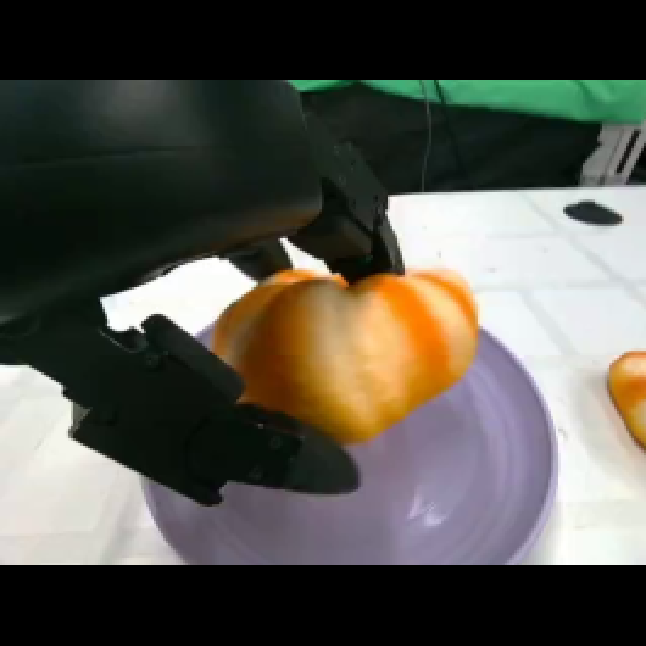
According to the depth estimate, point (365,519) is 17.5 centimetres from the camera.
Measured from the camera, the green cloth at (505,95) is 58.4 centimetres away.
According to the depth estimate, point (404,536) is 16.8 centimetres from the camera.
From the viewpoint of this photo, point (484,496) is 17.5 centimetres away.
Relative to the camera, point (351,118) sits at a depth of 60.8 centimetres.
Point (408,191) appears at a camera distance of 67.2 centimetres.
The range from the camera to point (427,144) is 62.8 centimetres.
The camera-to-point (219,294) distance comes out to 32.7 centimetres.
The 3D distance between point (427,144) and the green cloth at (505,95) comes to 12.6 centimetres.
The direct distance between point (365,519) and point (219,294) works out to 21.6 centimetres.
